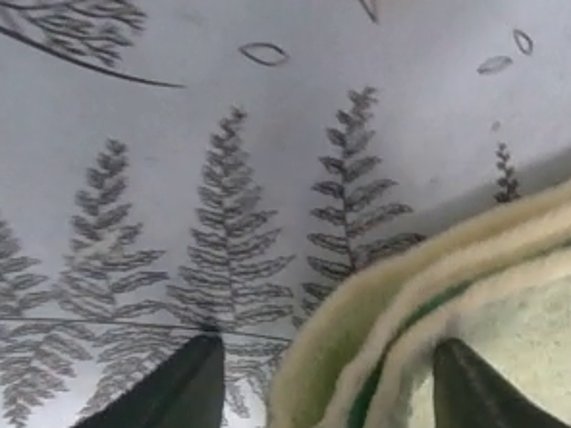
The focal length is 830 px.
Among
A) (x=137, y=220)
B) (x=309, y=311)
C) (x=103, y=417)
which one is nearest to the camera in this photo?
(x=103, y=417)

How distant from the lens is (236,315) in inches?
5.78

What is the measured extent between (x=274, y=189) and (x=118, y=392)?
5.0cm

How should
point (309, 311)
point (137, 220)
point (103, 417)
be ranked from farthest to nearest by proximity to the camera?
point (309, 311)
point (137, 220)
point (103, 417)

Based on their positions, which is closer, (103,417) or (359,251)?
(103,417)

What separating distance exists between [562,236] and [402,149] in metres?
0.033

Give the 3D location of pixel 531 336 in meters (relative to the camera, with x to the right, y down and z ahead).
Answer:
(0.046, 0.023, 0.151)

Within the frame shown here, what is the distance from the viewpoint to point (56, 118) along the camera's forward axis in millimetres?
116

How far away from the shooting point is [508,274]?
0.140 metres

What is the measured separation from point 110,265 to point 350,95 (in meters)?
0.046

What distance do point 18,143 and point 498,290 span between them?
0.265 ft

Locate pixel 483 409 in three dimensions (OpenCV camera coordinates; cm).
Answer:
(2.6, 2.5, 10.5)

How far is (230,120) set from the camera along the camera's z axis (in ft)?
0.403

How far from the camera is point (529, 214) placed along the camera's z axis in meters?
0.141

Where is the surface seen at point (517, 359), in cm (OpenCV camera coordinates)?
(4.4, 2.8, 15.5)

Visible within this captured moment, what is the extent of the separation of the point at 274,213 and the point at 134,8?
0.134ft

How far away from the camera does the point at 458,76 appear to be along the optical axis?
0.127 metres

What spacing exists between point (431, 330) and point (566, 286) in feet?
0.089

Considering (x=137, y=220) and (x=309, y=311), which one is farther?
(x=309, y=311)

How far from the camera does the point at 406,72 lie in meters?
0.125

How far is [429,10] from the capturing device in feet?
0.392

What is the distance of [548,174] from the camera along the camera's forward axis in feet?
0.473

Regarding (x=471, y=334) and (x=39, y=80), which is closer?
(x=39, y=80)
